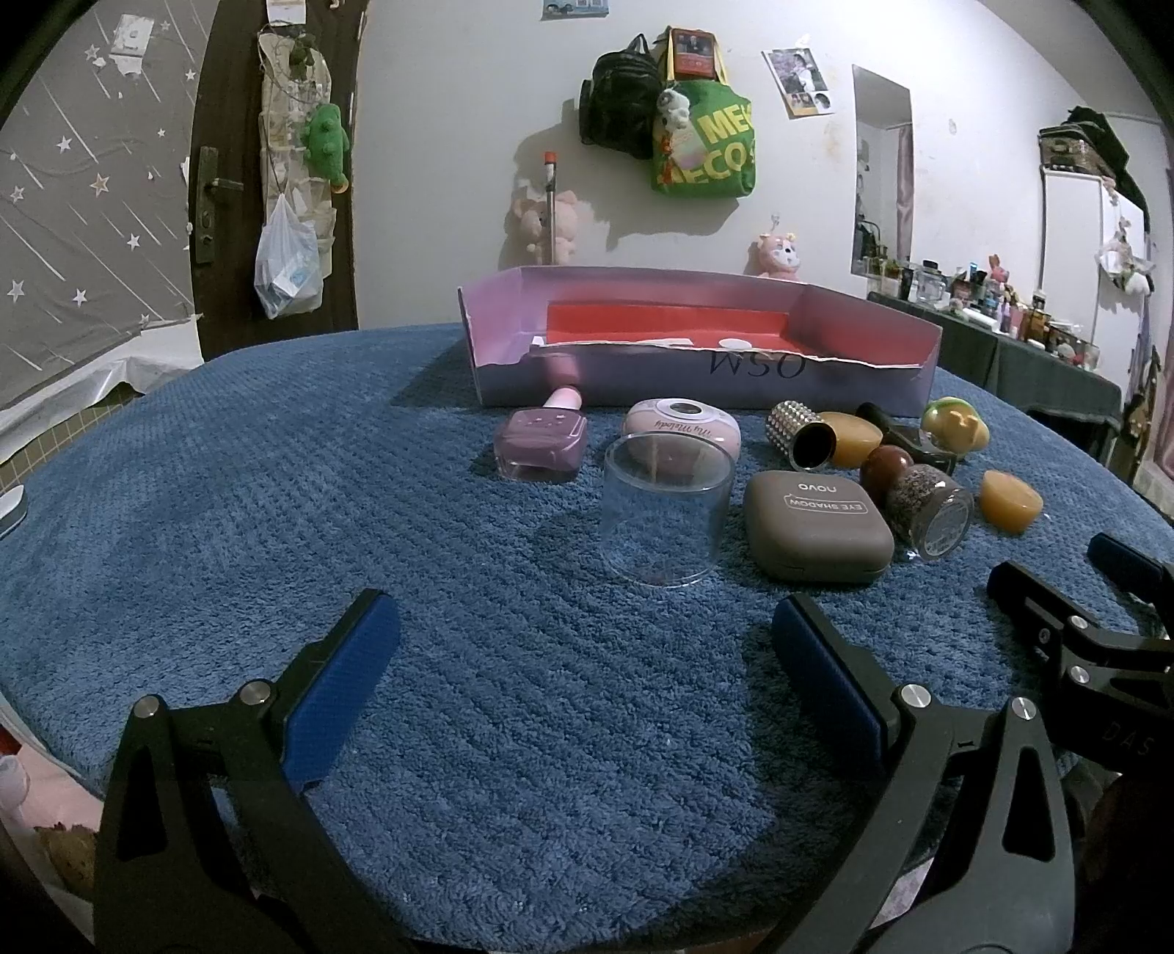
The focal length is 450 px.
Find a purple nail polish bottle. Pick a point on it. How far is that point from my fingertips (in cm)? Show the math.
Where the fingertips would meet: pixel (581, 586), depth ≈ 13.1 cm
Purple nail polish bottle: pixel (540, 442), depth ≈ 17.6 cm
Forward = object depth - fingertip depth = 17.6 - 13.1 = 4.5 cm
Right of the fingertips ≈ -1.6 cm
Down from the fingertips ≈ -4.5 cm
Distance = √(forward² + right² + down²) = √(4.5² + (-1.6)² + (-4.5)²) = 6.6 cm
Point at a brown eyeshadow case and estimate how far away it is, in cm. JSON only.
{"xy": [813, 528], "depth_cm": 12.2}
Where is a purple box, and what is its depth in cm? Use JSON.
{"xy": [866, 352], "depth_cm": 33.0}
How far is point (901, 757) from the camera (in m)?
0.047
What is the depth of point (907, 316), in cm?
26.8
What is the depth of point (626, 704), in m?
0.092
